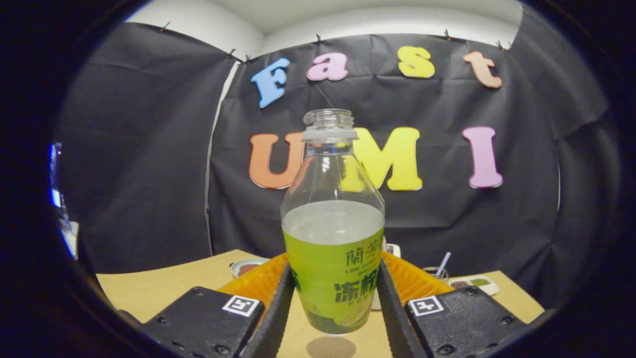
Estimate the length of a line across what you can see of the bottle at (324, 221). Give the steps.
Actual span ~ 5.8 cm
Endpoints: (282, 223), (384, 219)
Apparent span = sqrt((384 - 282)**2 + (223 - 219)**2) = 102 px
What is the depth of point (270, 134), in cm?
85.2
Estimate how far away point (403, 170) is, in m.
0.67
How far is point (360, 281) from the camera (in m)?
0.10
